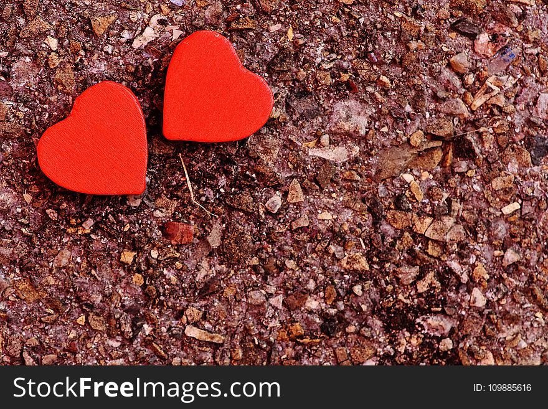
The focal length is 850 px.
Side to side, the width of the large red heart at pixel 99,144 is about 1.8cm.
